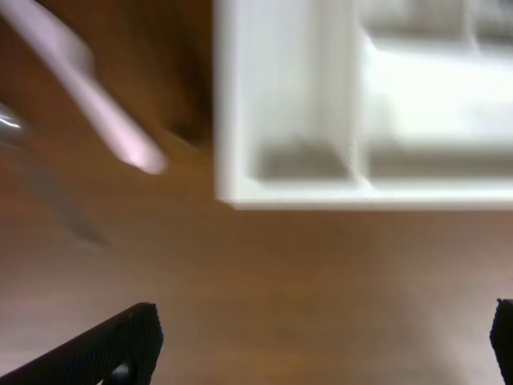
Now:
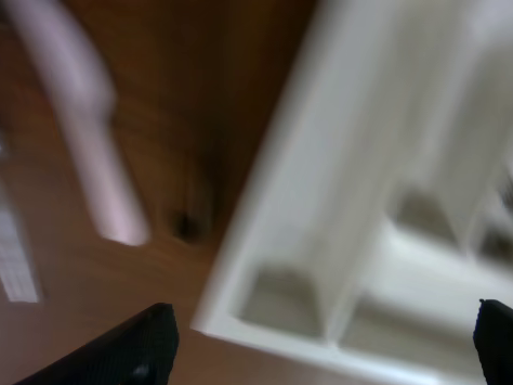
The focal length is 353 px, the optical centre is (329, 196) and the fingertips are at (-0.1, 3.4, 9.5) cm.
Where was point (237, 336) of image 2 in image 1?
[264, 197]
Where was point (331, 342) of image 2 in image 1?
[360, 178]
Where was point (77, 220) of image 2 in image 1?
[97, 155]
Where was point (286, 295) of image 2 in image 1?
[305, 163]
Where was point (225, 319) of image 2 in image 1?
[245, 181]
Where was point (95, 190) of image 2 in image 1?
[101, 122]
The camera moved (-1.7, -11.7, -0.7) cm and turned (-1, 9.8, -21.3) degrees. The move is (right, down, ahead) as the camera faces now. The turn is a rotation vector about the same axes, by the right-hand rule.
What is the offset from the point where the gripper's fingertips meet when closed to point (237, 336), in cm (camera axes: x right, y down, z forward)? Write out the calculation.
In image 1: (264, 197)
Lens distortion: small
Without the rotation = (264, 197) rotated by (1, -9.8, 21.3) degrees = (206, 155)
Parallax in y = 155 - 336 = -181 px
Pixels from centre = 155 - 196 = -41 px
Depth = (focal length × move down - pixels from centre × move ahead) / parallax = (353 × (-11.7) - (-41) × (-0.7)) / (-181) = (-4130.1 - 28.7) / (-181) = -4158.8 / (-181) = 23.0 cm
Right of the camera = (x - centre x) × depth / focal length = (237 - 329) × 23.0 / 353 = -6.0 cm
Down from the camera = (y - centre y) × depth / focal length = (336 - 196) × 23.0 / 353 = 9.1 cm
Offset = (right, down, depth) - fingertips = (-6.0, 9.1, 23.0) - (-0.1, 3.4, 9.5) = (-5.9, 5.7, 13.5) cm
Between the fingers? no
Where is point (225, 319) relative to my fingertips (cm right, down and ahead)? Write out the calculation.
In image 1: (245, 181)
Lens distortion: small
Without the rotation = (245, 181) rotated by (1, -9.8, 21.3) degrees = (192, 131)
Parallax in y = 131 - 319 = -188 px
Pixels from centre = 131 - 196 = -65 px
Depth = (focal length × move down - pixels from centre × move ahead) / parallax = (353 × (-11.7) - (-65) × (-0.7)) / (-188) = (-4130.1 - 45.5) / (-188) = -4175.6 / (-188) = 22.2 cm
Right of the camera = (x - centre x) × depth / focal length = (225 - 329) × 22.2 / 353 = -6.5 cm
Down from the camera = (y - centre y) × depth / focal length = (319 - 196) × 22.2 / 353 = 7.7 cm
Offset = (right, down, depth) - fingertips = (-6.5, 7.7, 22.2) - (-0.1, 3.4, 9.5) = (-6.4, 4.3, 12.7) cm
Between the fingers? no
